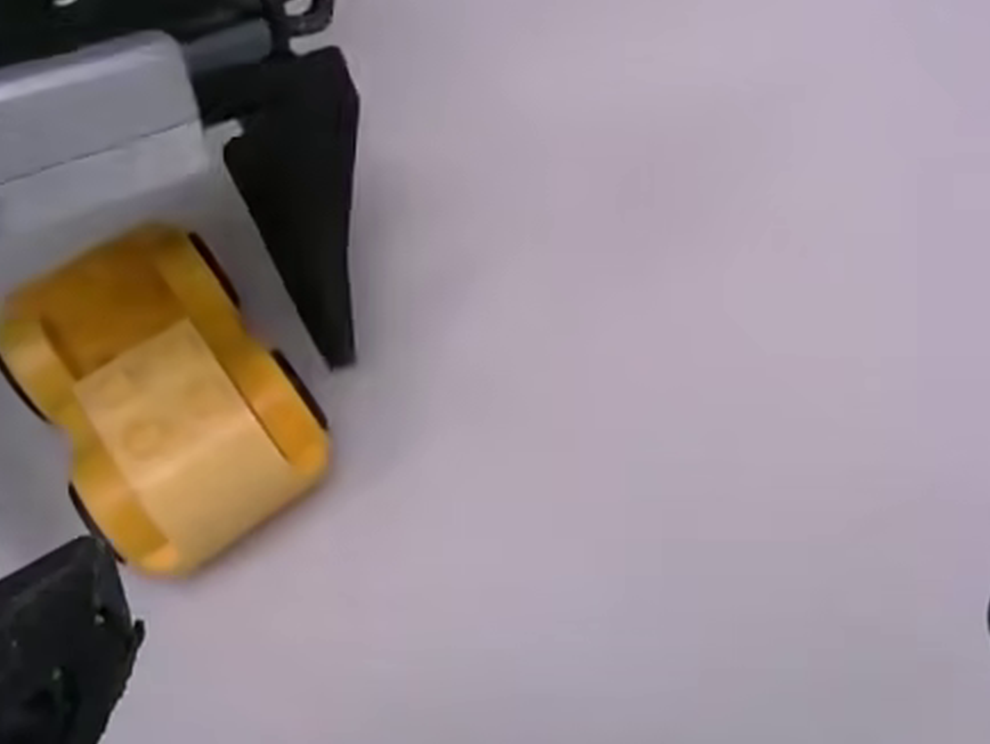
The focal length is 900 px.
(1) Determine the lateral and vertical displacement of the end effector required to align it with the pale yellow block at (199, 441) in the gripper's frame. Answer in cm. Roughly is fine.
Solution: It's 9 cm to the left and 6 cm down.
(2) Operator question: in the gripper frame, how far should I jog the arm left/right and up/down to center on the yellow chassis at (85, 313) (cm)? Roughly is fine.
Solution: To center the yellow chassis at (85, 313) on the tool axis, the gripper moves 13 cm to the left and 4 cm down.
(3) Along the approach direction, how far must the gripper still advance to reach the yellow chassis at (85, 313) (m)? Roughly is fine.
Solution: 0.14 m in the pointing direction.
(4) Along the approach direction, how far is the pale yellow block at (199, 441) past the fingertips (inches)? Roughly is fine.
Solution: 4 in ahead.
